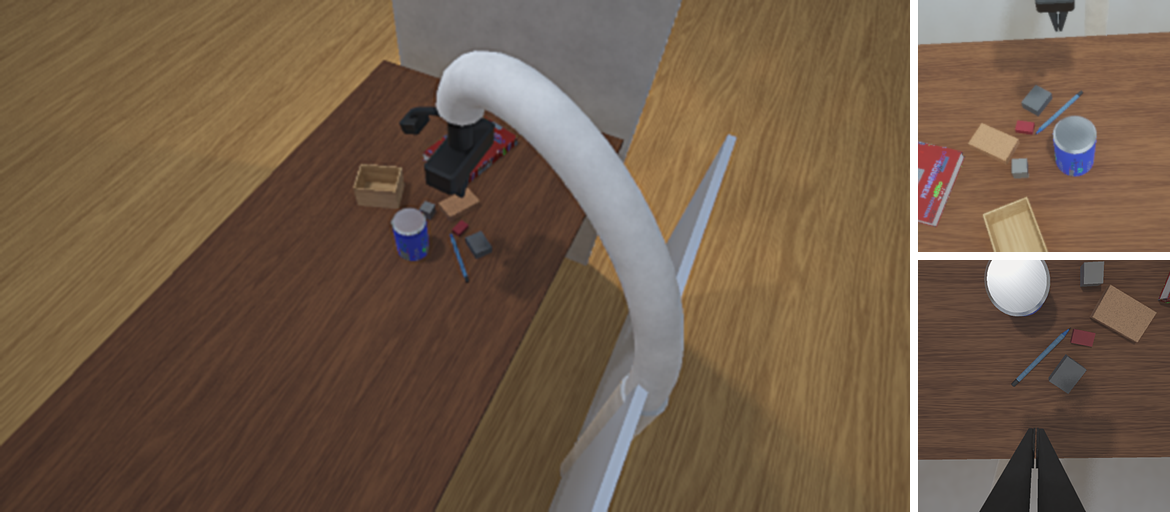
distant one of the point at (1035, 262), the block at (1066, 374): the block at (1066, 374)
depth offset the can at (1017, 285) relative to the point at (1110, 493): -0.407 m
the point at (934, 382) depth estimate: 0.380 m
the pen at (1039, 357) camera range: 0.364 m
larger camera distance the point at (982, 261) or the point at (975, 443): the point at (975, 443)
